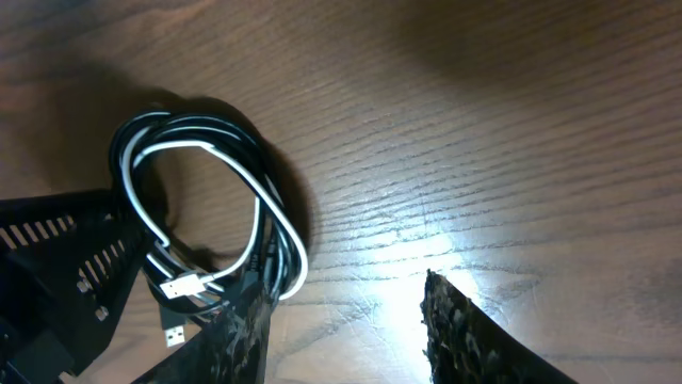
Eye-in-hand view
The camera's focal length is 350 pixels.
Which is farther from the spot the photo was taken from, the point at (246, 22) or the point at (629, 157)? point at (246, 22)
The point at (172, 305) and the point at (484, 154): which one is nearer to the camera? point at (484, 154)
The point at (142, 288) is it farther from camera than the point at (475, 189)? Yes
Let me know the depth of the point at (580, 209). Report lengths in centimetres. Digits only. 15.3
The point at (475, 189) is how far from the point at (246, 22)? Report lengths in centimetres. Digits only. 13.6
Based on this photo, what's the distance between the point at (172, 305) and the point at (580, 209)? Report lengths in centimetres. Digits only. 23.4
